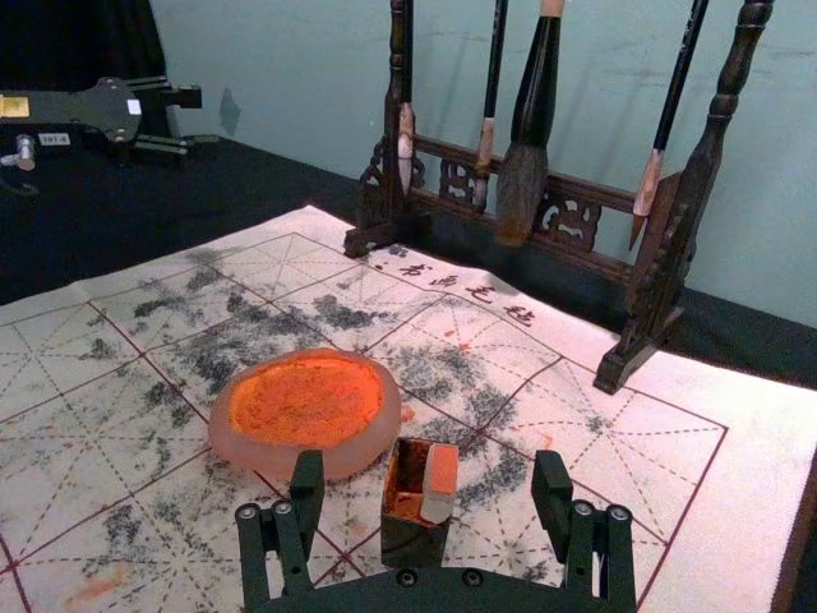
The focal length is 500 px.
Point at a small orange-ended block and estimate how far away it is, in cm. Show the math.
Position in the image: (443, 456)
Edge pixels: (436, 523), (444, 444)
Apparent span = sqrt((444 - 436)^2 + (523 - 444)^2) = 79 px
Actual span: about 2.8 cm
Distance from the camera = focal length * actual span / apparent span = 500 * 2.8 / 79 = 17.7 cm
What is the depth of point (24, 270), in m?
0.430
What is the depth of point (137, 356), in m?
0.328
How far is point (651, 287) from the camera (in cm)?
29.1
